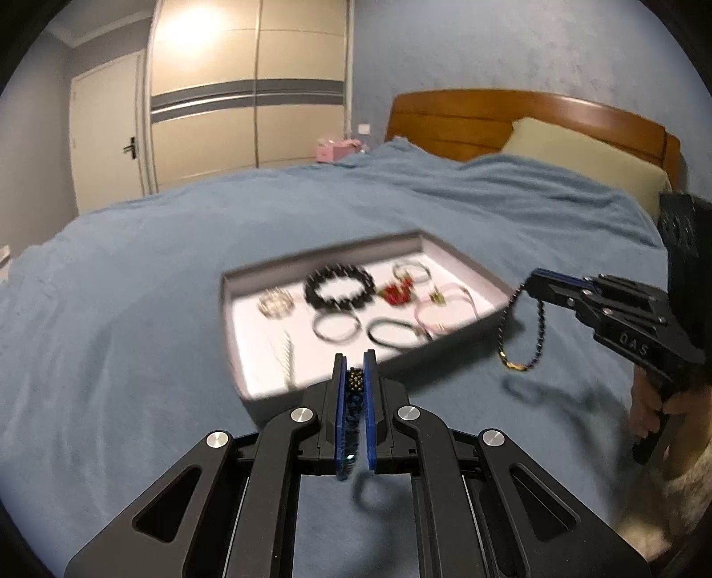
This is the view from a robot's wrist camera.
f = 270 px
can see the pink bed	0.
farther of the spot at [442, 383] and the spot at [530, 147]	The spot at [530, 147].
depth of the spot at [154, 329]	247 mm.
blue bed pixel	[134, 311]
